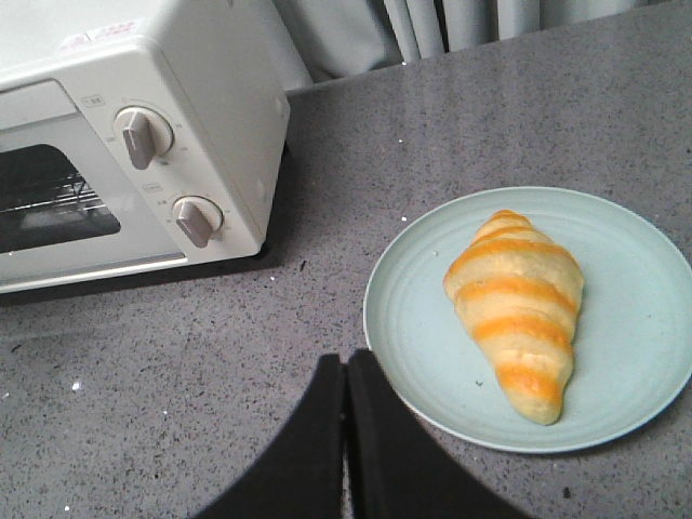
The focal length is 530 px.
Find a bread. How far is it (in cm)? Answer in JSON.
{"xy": [517, 308], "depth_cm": 30.9}
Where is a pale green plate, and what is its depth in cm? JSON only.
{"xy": [422, 347], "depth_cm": 35.3}
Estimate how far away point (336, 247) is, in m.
0.447
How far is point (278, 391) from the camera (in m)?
0.364
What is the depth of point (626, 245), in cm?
35.6
